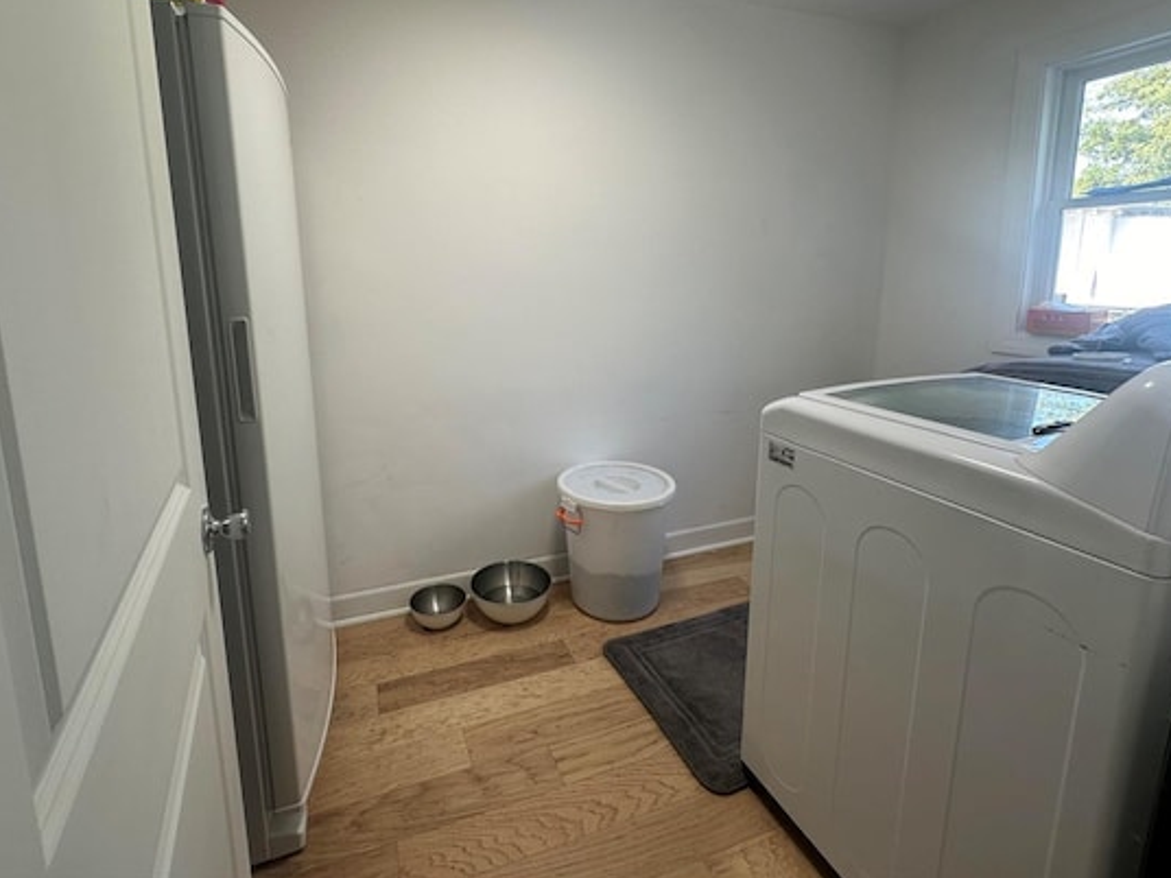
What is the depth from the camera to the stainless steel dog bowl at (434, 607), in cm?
202.9
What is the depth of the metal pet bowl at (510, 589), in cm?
212.1
